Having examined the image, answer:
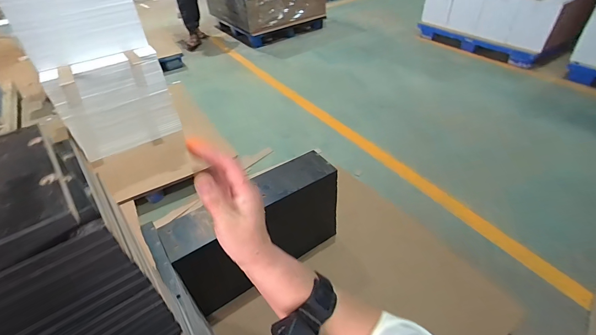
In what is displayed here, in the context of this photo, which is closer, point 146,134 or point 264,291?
point 264,291

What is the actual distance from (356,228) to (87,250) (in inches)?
42.55

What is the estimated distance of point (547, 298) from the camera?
48.85 inches

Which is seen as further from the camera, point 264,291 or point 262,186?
point 262,186

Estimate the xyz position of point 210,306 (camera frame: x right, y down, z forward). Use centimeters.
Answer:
(-30.0, 47.4, 109.5)

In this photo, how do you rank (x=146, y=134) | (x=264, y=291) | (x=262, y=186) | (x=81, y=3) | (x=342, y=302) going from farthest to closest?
(x=146, y=134) > (x=81, y=3) > (x=342, y=302) > (x=262, y=186) > (x=264, y=291)

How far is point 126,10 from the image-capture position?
1.624 metres

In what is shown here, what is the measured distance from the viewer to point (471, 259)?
1.442 meters

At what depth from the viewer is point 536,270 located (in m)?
1.280

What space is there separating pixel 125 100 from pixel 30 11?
0.537m

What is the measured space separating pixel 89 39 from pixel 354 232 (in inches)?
63.72

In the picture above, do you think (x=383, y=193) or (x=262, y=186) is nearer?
(x=262, y=186)

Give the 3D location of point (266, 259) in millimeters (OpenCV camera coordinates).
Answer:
(-33, 97, 338)

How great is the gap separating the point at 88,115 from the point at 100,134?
0.111m

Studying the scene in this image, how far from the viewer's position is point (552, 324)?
108.1 cm

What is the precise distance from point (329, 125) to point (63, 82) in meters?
1.420

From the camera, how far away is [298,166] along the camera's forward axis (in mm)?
1060

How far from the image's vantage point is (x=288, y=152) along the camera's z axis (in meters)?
2.038

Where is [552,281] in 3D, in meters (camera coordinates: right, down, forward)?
(0.968, 0.432, 1.221)

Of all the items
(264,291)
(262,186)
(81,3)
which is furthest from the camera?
(81,3)

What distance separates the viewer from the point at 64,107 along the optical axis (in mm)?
1546

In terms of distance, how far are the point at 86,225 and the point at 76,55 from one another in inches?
72.28

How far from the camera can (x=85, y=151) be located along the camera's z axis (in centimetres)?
167.8
